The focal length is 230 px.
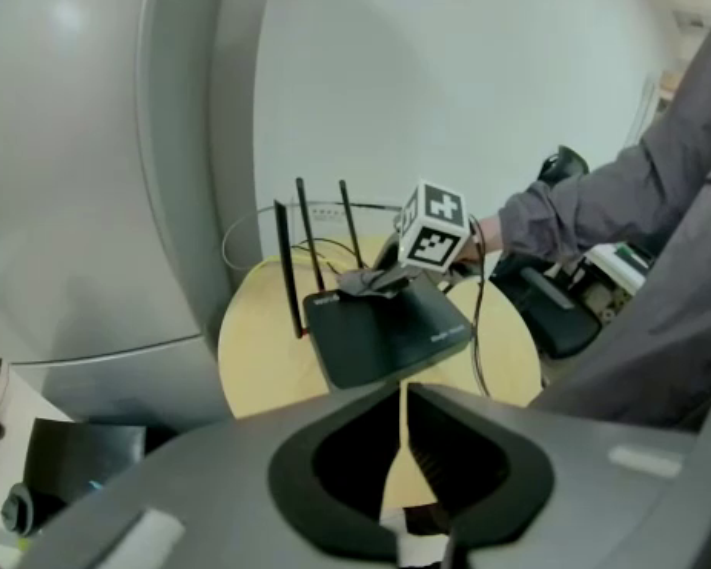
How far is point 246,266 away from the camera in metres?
0.90

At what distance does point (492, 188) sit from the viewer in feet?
2.09

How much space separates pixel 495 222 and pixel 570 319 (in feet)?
3.23

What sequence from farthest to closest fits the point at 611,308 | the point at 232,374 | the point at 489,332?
the point at 611,308
the point at 489,332
the point at 232,374

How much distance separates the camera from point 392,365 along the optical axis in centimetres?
29.2

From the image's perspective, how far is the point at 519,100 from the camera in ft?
1.51

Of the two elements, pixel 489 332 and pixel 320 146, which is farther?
pixel 320 146

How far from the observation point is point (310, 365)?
13.09 inches

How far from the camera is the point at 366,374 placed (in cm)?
27.9

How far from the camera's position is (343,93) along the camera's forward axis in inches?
17.04

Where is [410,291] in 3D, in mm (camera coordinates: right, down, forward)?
(100, 13, 413)

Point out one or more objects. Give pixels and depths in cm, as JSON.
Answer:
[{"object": "router", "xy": [389, 334], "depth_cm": 33.1}]

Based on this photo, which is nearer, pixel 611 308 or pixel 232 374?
pixel 232 374

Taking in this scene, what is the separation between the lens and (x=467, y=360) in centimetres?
35.2

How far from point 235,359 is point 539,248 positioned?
450mm

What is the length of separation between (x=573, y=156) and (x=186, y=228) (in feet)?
4.31

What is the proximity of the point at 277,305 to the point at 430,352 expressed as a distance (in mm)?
275

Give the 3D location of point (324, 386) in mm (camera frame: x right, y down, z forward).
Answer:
(-45, 140, 309)
